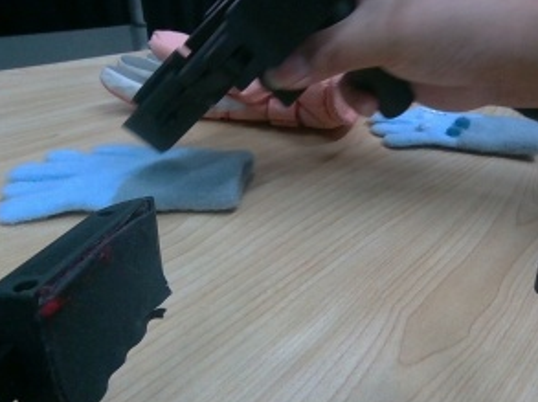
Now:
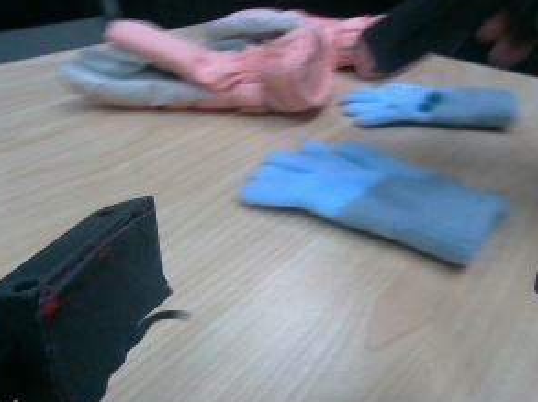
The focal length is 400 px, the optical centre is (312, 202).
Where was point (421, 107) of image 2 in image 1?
[450, 131]
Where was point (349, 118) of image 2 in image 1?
[379, 138]
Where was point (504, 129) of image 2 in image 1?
[532, 158]
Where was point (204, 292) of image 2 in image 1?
[239, 297]
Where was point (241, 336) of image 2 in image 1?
[276, 343]
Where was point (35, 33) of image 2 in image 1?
[67, 37]
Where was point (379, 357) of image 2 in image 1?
[411, 373]
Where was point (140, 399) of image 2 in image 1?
[178, 396]
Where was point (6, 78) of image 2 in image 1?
[47, 78]
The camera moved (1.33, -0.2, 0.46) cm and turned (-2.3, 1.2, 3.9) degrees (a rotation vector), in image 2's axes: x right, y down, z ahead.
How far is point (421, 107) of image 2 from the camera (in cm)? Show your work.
In image 1: (450, 131)
Lens distortion: small
With the camera's turn undone = (450, 131) rotated by (2.3, -1.2, -3.9) degrees = (436, 106)
Parallax in x = 436 - 421 = 15 px
Pixels from centre = 436 - 312 = 124 px
Depth = (focal length × move right - pixels from centre × move ahead) / parallax = (400 × 1.33 - 124 × 0.46) / 15 = (532 - 57.04) / 15 = 474.96 / 15 = 31.7 cm
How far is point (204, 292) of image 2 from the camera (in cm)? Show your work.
In image 1: (239, 297)
Lens distortion: small
With the camera's turn undone = (239, 297) rotated by (2.3, -1.2, -3.9) degrees = (237, 286)
Parallax in x = 237 - 204 = 33 px
Pixels from centre = 237 - 312 = -75 px
Depth = (focal length × move right - pixels from centre × move ahead) / parallax = (400 × 1.33 - (-75) × 0.46) / 33 = (532 - (-34.5)) / 33 = 566.5 / 33 = 17.2 cm
